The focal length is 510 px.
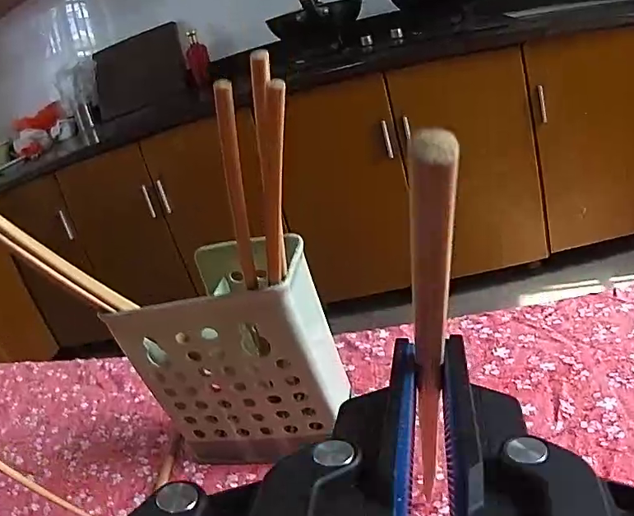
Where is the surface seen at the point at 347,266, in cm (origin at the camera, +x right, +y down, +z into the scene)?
(9.5, 2.5, 158.9)

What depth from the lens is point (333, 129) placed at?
138.1cm

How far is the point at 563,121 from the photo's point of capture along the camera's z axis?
1.27 metres

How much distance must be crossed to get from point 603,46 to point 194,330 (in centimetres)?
135.3

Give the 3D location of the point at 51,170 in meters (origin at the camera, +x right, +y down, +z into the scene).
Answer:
(-0.934, -0.275, 1.569)

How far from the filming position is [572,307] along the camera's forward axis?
389mm

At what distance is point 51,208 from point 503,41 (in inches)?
61.78

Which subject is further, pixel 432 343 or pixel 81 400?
pixel 81 400

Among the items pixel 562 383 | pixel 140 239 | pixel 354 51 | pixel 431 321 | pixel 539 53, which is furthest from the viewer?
pixel 140 239

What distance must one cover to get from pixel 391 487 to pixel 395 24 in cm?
170.3

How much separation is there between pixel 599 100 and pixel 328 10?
0.83 meters

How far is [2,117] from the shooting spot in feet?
7.05

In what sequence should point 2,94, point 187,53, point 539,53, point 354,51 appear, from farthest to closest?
1. point 2,94
2. point 187,53
3. point 354,51
4. point 539,53

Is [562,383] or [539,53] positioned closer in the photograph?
[562,383]

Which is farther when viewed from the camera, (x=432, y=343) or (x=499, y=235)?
(x=499, y=235)

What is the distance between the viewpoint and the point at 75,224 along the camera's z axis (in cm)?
165.0

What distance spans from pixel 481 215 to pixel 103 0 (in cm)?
176.8

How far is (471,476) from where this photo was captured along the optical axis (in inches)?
2.93

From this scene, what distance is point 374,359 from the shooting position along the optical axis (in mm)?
415

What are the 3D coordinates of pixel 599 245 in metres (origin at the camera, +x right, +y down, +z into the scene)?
(0.946, -0.033, 1.522)

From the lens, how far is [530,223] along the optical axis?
144.0cm

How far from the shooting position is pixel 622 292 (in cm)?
38.2
